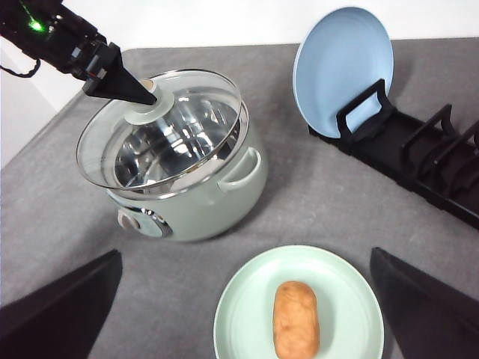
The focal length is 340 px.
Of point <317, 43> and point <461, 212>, point <461, 212> is lower.
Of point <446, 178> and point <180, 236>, point <446, 178> is lower.
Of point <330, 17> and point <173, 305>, point <330, 17> is higher.
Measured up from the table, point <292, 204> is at 0 millimetres.
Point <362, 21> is 151 millimetres above the table.
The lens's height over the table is 442 millimetres.
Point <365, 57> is 97 millimetres above the table.
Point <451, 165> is 15 millimetres above the table.
